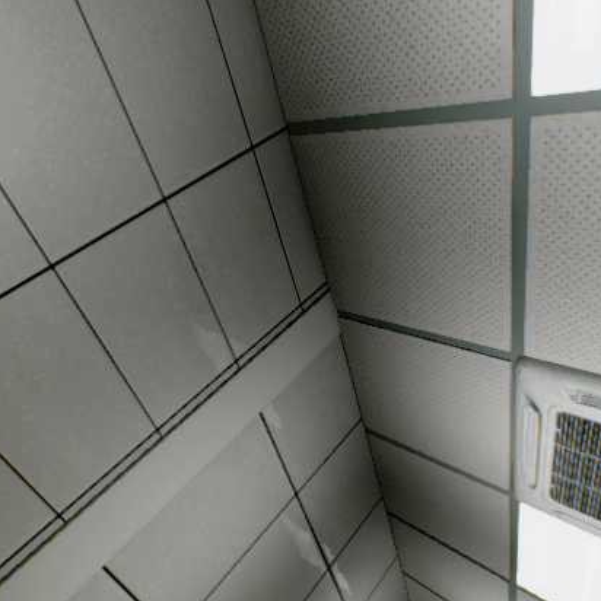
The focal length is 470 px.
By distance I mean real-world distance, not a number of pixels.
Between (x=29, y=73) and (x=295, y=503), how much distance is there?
2496 mm

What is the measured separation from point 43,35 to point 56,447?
4.36 feet

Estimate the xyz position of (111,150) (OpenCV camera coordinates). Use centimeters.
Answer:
(-64, -50, 160)

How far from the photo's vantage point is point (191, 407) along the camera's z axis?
80.3 inches

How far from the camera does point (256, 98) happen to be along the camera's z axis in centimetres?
202

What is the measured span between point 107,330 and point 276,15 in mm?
1348

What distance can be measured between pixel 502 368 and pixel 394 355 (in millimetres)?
576

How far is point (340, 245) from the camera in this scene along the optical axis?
2343mm

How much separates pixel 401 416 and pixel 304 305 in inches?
37.6

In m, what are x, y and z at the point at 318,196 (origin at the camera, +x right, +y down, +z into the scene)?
(0.08, -0.48, 2.25)

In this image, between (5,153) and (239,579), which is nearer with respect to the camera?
(5,153)

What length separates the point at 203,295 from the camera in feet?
6.51

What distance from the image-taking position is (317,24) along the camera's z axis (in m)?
1.79

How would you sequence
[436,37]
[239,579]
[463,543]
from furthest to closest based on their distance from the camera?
1. [463,543]
2. [239,579]
3. [436,37]

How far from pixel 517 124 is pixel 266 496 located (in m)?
2.12

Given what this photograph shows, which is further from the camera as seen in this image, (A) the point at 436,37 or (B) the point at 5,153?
(A) the point at 436,37

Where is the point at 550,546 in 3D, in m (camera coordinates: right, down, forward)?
(1.39, 1.38, 2.58)

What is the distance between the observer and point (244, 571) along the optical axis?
254 cm

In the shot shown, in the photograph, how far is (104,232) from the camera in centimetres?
162

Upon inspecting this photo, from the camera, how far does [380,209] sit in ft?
6.78

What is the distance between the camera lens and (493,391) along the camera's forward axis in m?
2.22

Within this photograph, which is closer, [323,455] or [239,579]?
[239,579]

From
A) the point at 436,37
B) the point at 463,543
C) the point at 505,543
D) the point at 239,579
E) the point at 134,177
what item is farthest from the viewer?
the point at 463,543
